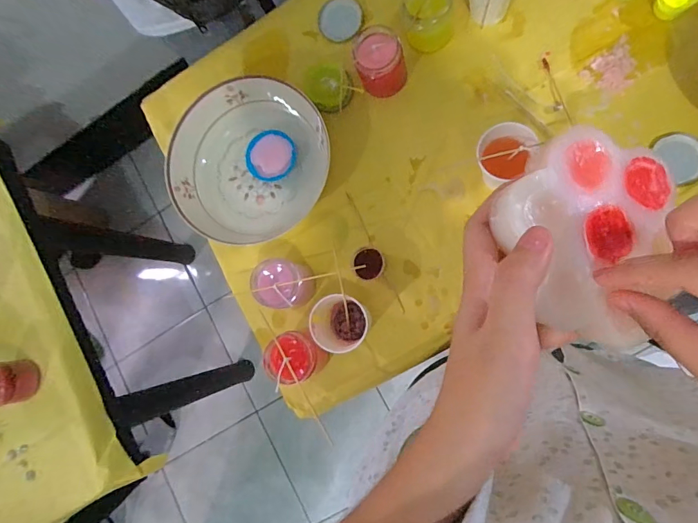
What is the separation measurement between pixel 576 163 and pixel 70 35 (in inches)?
64.70

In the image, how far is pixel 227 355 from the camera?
5.316 ft

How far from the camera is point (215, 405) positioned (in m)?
1.526

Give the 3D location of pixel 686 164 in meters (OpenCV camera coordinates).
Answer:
(0.445, -0.129, 0.514)

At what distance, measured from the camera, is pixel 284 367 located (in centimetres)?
55.3

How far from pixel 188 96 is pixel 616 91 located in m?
0.669

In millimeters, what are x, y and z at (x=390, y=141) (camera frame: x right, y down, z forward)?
(65, -182, 623)

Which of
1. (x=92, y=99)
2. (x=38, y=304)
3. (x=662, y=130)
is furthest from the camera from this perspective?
(x=92, y=99)

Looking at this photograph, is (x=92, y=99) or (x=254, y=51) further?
(x=92, y=99)

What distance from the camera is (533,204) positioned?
20.5 cm

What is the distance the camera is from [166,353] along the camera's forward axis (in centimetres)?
163.4

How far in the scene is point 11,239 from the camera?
826mm

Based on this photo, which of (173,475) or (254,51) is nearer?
(254,51)

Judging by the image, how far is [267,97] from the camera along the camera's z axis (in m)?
0.651

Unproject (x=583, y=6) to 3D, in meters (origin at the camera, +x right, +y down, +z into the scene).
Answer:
(0.337, -0.366, 0.570)

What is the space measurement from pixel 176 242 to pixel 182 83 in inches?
40.96

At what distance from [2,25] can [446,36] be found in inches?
50.78

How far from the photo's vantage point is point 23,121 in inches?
55.23

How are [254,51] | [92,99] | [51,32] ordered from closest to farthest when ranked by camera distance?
[254,51], [51,32], [92,99]

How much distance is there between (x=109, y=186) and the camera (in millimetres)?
1711

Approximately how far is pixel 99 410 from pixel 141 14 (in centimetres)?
71.0

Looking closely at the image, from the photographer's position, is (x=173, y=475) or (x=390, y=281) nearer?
(x=390, y=281)

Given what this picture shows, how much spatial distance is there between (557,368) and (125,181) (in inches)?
71.18
